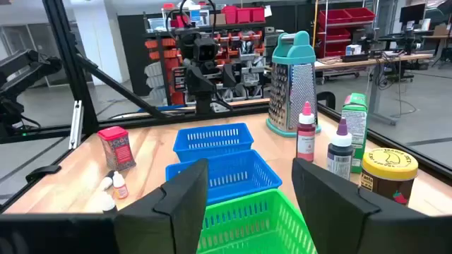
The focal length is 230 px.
1. A list sorted from nearest to farthest from the camera puts the yellow-lidded jar at (390,165) before the red can at (114,135). Is that order correct or wrong? Return JSON.
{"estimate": "correct"}
2. An arrow drawn on the photo from the yellow-lidded jar at (390,165) to the red can at (114,135) points which way horizontally, right or left? Return JSON.
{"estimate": "left"}
3. Measuring each object's horizontal distance from the right edge of the image, which is farther, the yellow-lidded jar at (390,165) or the red can at (114,135)? Return JSON.
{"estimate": "the red can"}
